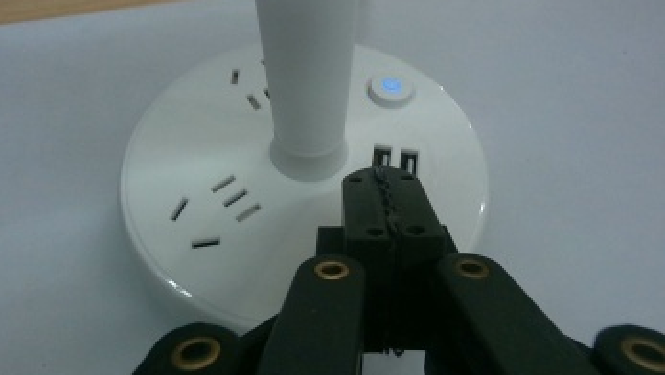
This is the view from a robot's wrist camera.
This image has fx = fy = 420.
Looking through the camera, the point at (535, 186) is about 0.16m away.
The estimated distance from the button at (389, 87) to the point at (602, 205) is 0.10m.
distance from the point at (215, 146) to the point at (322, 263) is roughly 0.07m
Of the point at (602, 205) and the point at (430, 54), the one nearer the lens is the point at (602, 205).
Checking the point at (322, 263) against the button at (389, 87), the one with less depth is the point at (322, 263).
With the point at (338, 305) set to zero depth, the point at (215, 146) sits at 0.07m.
